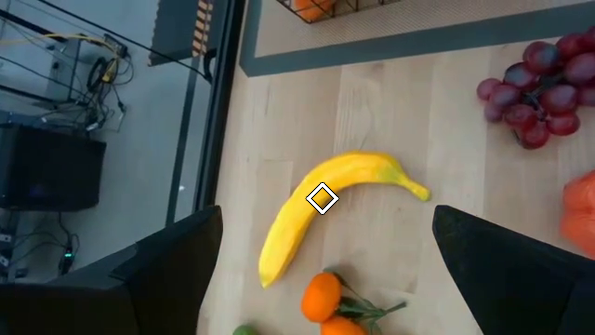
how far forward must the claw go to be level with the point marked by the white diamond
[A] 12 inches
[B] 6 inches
[B]

